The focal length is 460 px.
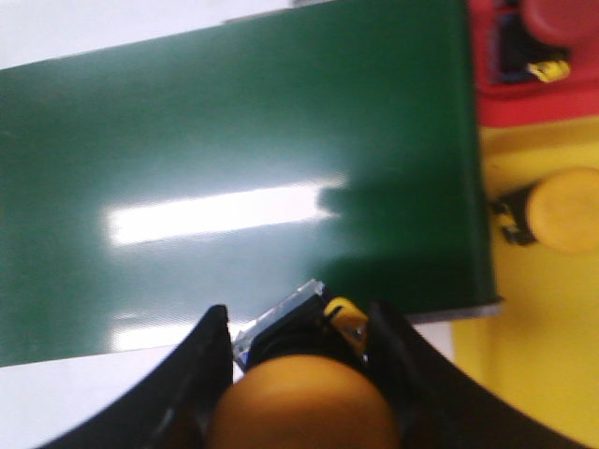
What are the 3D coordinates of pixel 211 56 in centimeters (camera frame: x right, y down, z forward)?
(-4.0, -7.3, 21.6)

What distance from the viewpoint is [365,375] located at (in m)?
0.112

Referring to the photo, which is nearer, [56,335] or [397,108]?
[397,108]

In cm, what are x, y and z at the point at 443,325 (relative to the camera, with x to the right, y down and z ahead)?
(8.6, 6.6, 27.1)

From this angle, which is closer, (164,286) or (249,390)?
(249,390)

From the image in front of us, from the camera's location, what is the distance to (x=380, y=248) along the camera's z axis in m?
0.208

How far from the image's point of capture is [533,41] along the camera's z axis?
21.9 cm

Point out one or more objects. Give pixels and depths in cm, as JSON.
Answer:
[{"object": "yellow button", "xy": [305, 403], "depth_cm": 8.0}, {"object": "red button", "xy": [562, 22], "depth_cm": 19.2}, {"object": "yellow tray", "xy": [523, 327], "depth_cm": 26.5}, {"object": "red tray", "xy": [505, 99], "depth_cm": 24.0}, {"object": "green conveyor belt", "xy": [235, 177], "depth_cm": 21.6}]

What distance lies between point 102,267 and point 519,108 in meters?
0.223

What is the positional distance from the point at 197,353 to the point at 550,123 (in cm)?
22.2

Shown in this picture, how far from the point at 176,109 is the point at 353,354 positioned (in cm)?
15.4

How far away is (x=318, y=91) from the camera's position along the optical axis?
0.690 ft

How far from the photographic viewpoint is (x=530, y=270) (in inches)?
10.40

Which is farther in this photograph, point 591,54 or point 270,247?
point 591,54

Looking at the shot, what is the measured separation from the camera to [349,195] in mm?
209

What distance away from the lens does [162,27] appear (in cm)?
29.4

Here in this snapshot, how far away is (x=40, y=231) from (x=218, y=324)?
17.0 cm

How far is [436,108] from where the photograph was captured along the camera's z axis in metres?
0.204
